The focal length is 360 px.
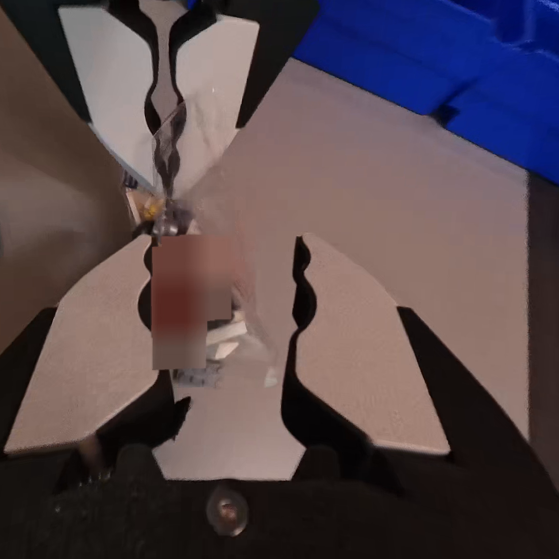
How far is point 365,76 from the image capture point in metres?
0.355

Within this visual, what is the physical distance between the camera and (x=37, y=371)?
6.9 centimetres

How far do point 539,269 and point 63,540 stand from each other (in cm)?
43.3

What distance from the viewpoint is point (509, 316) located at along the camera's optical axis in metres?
0.350

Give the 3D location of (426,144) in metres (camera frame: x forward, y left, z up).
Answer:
(0.380, -0.144, 0.139)

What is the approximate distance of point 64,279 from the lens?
222 millimetres

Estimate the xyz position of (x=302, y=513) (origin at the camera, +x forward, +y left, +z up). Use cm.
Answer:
(5.2, -0.3, -3.2)

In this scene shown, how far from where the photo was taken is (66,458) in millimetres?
57

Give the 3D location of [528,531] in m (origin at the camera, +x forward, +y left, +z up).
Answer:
(0.059, -0.034, -0.036)

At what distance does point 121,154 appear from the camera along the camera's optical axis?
13.9cm

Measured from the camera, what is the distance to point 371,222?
32.7 centimetres

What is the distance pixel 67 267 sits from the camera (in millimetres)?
225

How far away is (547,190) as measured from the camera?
0.420m
